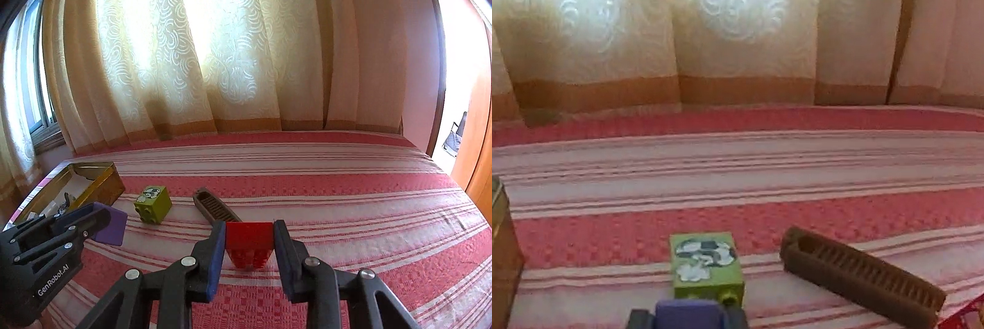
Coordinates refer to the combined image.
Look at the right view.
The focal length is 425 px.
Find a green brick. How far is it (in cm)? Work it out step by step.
Position in the image: (706, 267)
Edge pixels: (670, 271), (741, 269)
Size in the image = sqrt((741 - 670)^2 + (271 - 269)^2) = 71 px
Real size ≈ 3.2 cm
Distance = focal length * real size / size in the image = 425 * 3.2 / 71 = 19.2 cm
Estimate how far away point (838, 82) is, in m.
0.445
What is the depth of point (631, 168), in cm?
32.6
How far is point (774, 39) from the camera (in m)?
0.390
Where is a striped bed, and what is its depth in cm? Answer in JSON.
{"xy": [906, 185], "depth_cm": 31.3}
